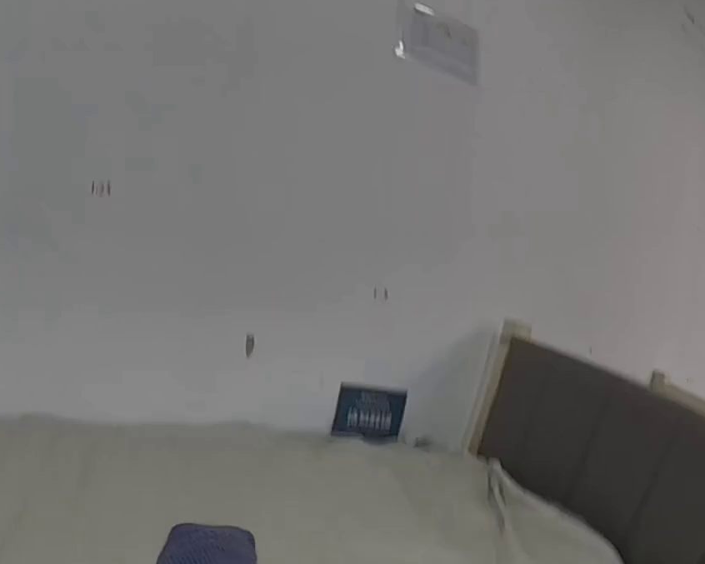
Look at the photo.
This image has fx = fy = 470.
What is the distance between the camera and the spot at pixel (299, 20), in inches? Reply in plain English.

The camera depth at the spot at pixel (299, 20) is 38.0 in.

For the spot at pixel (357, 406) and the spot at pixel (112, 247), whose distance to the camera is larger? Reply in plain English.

Depth comparison of the spot at pixel (357, 406) and the spot at pixel (112, 247): the farther is the spot at pixel (357, 406).

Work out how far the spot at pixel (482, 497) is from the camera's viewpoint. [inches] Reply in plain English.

Along the camera's viewing axis, the spot at pixel (482, 497) is 31.4 in out.

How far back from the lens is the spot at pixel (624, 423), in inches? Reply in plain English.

The distance from the camera to the spot at pixel (624, 423) comes out to 29.4 in.

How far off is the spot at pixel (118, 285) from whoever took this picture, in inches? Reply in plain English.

The distance from the camera to the spot at pixel (118, 285) comes out to 33.5 in.

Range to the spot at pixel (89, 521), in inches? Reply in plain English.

The z-distance from the camera to the spot at pixel (89, 521) is 17.7 in.

